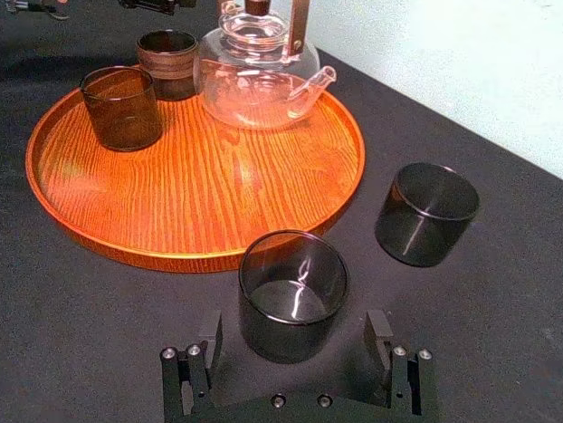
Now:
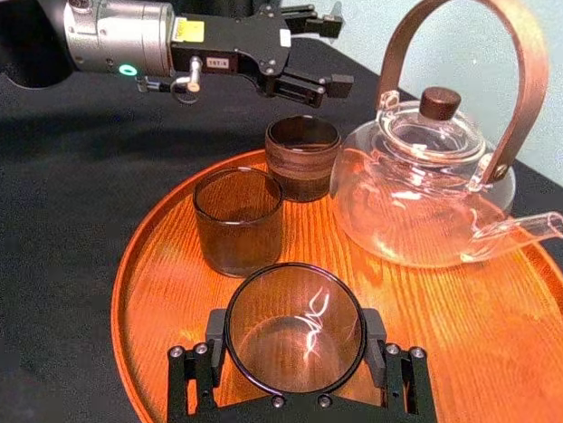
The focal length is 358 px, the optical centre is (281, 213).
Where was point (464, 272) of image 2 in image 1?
[296, 129]
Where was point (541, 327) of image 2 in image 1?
[341, 152]
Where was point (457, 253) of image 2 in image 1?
[285, 111]
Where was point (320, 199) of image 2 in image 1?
[191, 97]
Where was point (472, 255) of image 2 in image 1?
[294, 111]
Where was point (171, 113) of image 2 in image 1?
[42, 43]
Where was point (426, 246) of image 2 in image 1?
[264, 109]
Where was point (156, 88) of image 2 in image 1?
[25, 7]
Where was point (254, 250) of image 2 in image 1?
[139, 125]
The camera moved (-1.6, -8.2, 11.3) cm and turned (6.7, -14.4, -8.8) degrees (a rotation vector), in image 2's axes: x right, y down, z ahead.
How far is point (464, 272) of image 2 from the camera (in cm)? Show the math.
Same point in image 1: (296, 129)
Lens distortion: small
With the camera's turn undone = (296, 129) rotated by (-6.7, 14.4, 8.8) degrees = (398, 180)
Disparity in y = 180 - 272 = -92 px
Pixels from centre = 180 - 213 = -33 px
Depth = (focal length * move down - pixels from centre * move ahead) / disparity = (358 * (-8.2) - (-33) * 11.3) / (-92) = (-2935.6 - (-372.9)) / (-92) = -2562.7 / (-92) = 27.9 cm
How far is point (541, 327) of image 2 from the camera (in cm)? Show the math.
Same point in image 1: (341, 152)
Lens distortion: small
With the camera's turn undone = (341, 152) rotated by (-6.7, 14.4, 8.8) degrees = (444, 209)
Disparity in y = 209 - 327 = -118 px
Pixels from centre = 209 - 213 = -4 px
Depth = (focal length * move down - pixels from centre * move ahead) / disparity = (358 * (-8.2) - (-4) * 11.3) / (-118) = (-2935.6 - (-45.2)) / (-118) = -2890.4 / (-118) = 24.5 cm
